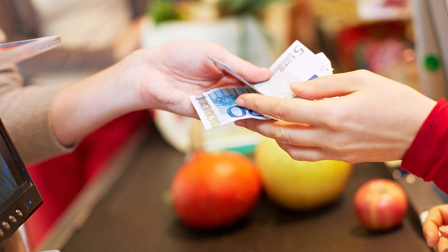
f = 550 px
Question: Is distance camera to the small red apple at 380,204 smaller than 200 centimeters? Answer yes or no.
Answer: yes

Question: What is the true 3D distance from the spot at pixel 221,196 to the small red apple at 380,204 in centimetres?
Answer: 23.0 centimeters

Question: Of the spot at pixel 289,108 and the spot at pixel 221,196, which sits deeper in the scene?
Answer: the spot at pixel 221,196

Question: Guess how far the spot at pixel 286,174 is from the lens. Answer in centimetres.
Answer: 82.2 centimeters

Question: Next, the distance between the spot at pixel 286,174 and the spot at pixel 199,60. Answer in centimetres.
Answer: 22.4 centimeters

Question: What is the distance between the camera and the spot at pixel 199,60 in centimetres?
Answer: 73.1 centimeters

